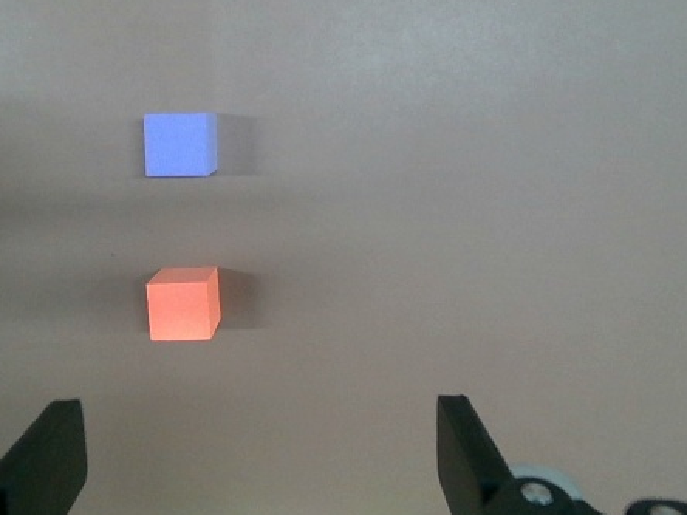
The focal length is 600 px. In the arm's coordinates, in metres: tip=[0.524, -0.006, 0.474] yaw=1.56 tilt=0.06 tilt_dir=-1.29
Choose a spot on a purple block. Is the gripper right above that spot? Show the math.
Purple block: pixel (180, 144)
Spot straight below the gripper: (313, 186)
Offset right in the image ~ -0.124 m
Offset up in the image ~ 0.049 m
Image right, in the arm's axes = (cos(yaw), sin(yaw)) = (cos(1.56), sin(1.56)) = (0.011, 1.000)
Image up, in the arm's axes = (-sin(yaw), cos(yaw)) = (-1.000, 0.011)
Move = offset right * image right + offset up * image up = -0.124 * (0.011, 1.000) + 0.049 * (-1.000, 0.011) = (-0.050, -0.123) m
New position = tip + move = (0.524, -0.006) + (-0.050, -0.123) = (0.474, -0.129) m
Distance to move = sqrt((-0.050)**2 + (-0.123)**2) = 0.133 m
Lined up (within 0.02 m)? 0.133 >= 0.02, so no
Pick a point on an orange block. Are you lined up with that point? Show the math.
Orange block: pixel (183, 303)
Spot straight below the gripper: (313, 186)
Offset right in the image ~ -0.129 m
Offset up in the image ~ -0.109 m
Image right, in the arm's axes = (cos(yaw), sin(yaw)) = (cos(1.56), sin(1.56)) = (0.011, 1.000)
Image up, in the arm's axes = (-sin(yaw), cos(yaw)) = (-1.000, 0.011)
Move = offset right * image right + offset up * image up = -0.129 * (0.011, 1.000) + (-0.109) * (-1.000, 0.011) = (0.108, -0.130) m
New position = tip + move = (0.524, -0.006) + (0.108, -0.130) = (0.632, -0.136) m
Distance to move = sqrt(0.108**2 + (-0.130)**2) = 0.169 m
Lined up (within 0.02 m)? 0.169 >= 0.02, so no
